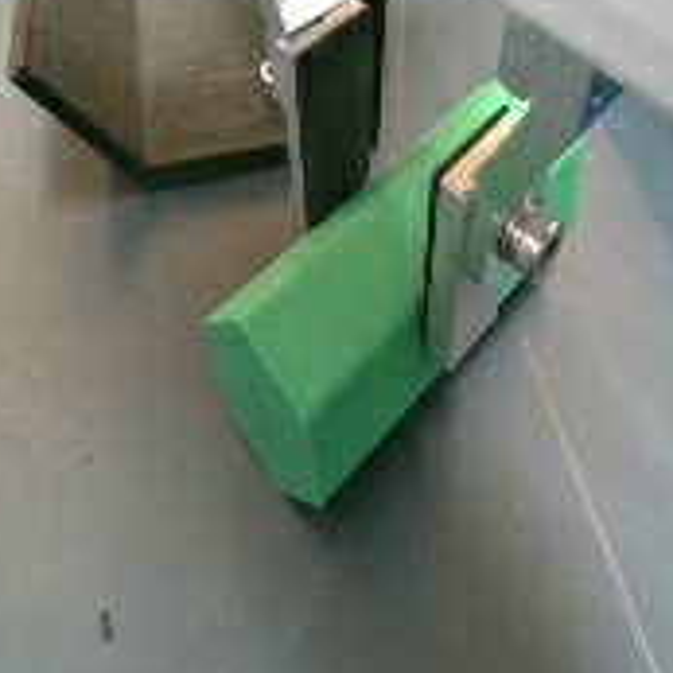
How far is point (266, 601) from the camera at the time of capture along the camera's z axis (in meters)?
0.135

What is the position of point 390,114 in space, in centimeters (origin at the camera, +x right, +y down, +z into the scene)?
(2.0, -6.0, 22.0)

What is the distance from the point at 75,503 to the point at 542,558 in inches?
4.41

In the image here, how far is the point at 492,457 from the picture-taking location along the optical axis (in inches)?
6.03

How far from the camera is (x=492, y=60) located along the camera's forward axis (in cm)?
23.8

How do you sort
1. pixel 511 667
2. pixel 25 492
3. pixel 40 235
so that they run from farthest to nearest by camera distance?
1. pixel 40 235
2. pixel 25 492
3. pixel 511 667

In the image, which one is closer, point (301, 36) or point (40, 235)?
point (301, 36)

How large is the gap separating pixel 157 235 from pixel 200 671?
4.03 inches

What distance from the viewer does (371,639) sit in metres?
0.131

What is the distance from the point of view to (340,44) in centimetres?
14.2

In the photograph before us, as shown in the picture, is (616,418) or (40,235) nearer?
(616,418)

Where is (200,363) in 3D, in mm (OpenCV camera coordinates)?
(-37, 6, 167)

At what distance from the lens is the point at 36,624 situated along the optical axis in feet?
0.435

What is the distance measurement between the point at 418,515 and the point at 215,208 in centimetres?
10.0

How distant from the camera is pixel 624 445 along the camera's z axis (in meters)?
0.155

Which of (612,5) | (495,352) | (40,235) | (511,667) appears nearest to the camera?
(612,5)

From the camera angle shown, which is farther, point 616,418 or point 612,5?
point 616,418

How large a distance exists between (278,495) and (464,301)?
0.186ft

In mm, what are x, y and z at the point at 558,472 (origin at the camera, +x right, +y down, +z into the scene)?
(56, 26, 151)

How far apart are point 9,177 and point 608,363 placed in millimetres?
191

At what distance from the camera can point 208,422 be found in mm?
158

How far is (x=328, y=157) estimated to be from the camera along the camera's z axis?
0.154m

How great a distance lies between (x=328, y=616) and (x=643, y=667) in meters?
0.070
